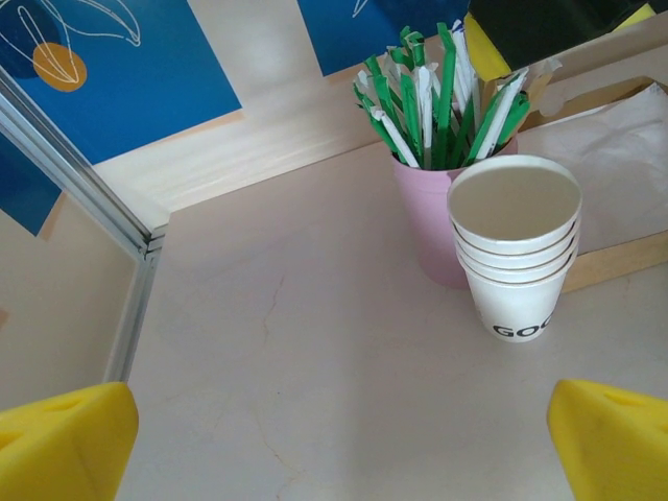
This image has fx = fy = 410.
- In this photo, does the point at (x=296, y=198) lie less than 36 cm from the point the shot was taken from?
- No
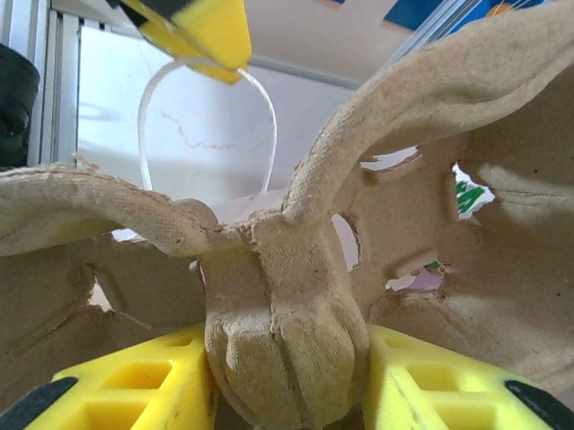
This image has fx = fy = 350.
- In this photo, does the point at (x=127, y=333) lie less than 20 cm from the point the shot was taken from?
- Yes
